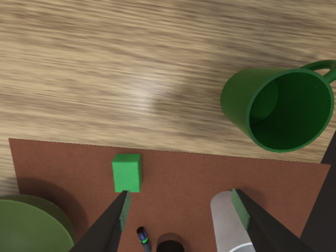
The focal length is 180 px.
<question>How far away from the fingertips is the battery at pixel (144, 239)? Reply in plain English.</question>
<answer>25.3 centimetres.</answer>
<question>Specify the displacement of the fingertips to the cup at pixel (228, 225), resolved along the gripper's left-right, up-down and forward-back axes. Reply in plain English.</question>
<answer>7.1 centimetres right, 11.6 centimetres down and 7.7 centimetres forward in the hand's frame.</answer>
<question>how much to move the arm left or right and up or down so it lines up with the mug at pixel (281, 104)
Reply in plain English.</question>
<answer>It needs 14.3 centimetres right and 3.1 centimetres up.</answer>
<question>Which way must you shift to be aligned with the bowl at pixel (33, 225): left or right? Reply in plain English.</question>
<answer>From what I can see, left.</answer>
<question>tcp to the block at pixel (127, 172) along the approach axis, how far
Reply in plain English.</question>
<answer>Estimated 12.3 centimetres.</answer>
<question>How far sideways must you move the gripper to be aligned with the block at pixel (127, 172)? Reply in plain English.</question>
<answer>Should be 6.6 centimetres left.</answer>
<question>How much reach is still needed along the approach axis to get level with the mug at pixel (281, 104)? Reply in plain English.</question>
<answer>Something like 13.5 centimetres.</answer>
